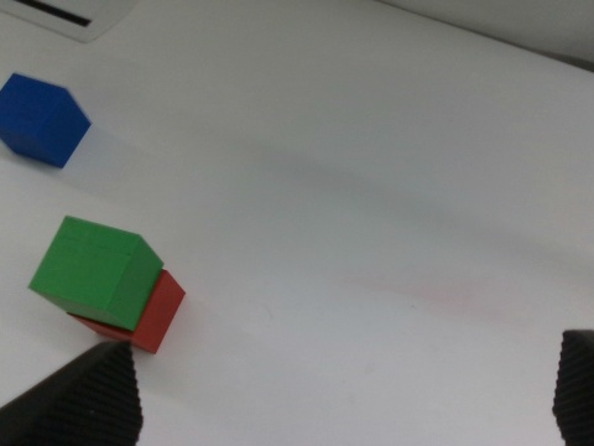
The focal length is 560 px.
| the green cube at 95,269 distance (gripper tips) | 25.1 centimetres |
